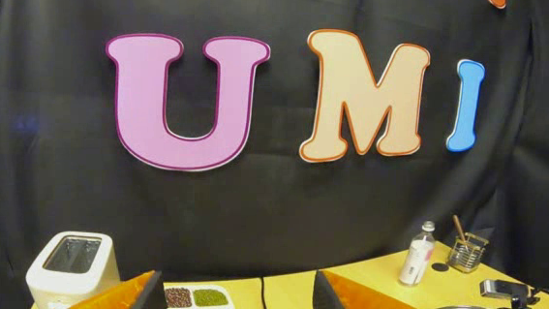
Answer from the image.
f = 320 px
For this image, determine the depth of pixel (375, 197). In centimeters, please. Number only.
73.1
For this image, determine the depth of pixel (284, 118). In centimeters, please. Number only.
62.1
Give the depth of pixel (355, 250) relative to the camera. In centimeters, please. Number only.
76.6
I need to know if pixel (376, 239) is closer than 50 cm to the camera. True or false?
false
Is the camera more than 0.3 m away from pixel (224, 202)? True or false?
true
